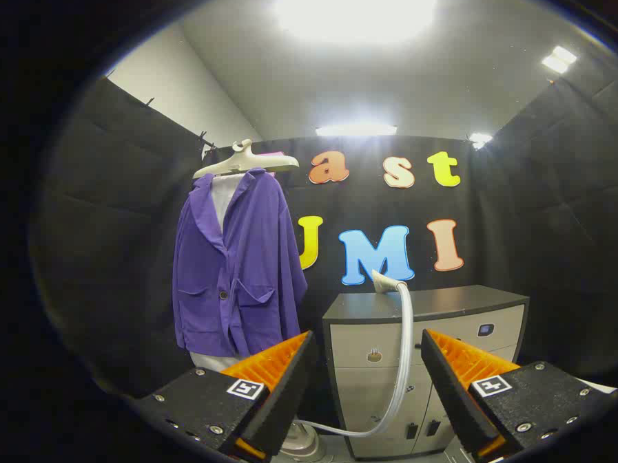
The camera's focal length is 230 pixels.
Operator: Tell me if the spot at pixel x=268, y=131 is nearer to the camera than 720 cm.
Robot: Yes.
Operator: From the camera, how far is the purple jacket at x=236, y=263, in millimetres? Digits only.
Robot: 527
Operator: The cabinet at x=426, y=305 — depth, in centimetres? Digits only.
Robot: 47.7
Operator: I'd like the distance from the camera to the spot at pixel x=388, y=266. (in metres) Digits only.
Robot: 1.005
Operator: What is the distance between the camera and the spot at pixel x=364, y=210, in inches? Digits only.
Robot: 44.2
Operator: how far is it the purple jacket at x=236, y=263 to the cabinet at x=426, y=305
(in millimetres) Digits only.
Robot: 480
